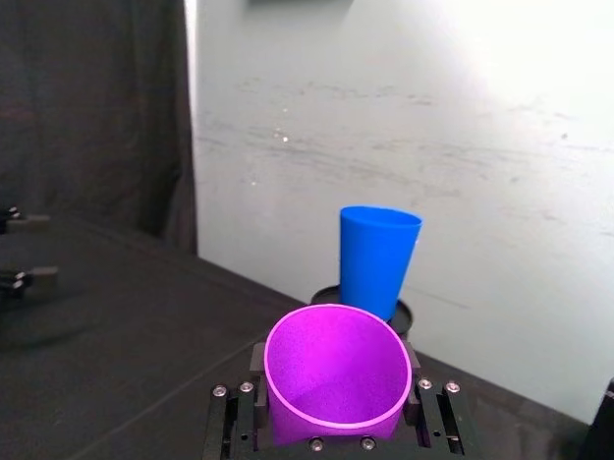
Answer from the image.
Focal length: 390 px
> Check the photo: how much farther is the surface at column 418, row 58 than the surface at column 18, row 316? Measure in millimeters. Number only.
212
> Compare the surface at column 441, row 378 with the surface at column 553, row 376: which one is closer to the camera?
surface at column 441, row 378
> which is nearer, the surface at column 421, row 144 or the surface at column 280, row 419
surface at column 280, row 419
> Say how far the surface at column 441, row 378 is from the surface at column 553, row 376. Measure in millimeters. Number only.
335
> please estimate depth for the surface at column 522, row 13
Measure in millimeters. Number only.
542
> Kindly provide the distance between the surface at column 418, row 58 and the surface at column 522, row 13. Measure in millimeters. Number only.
152
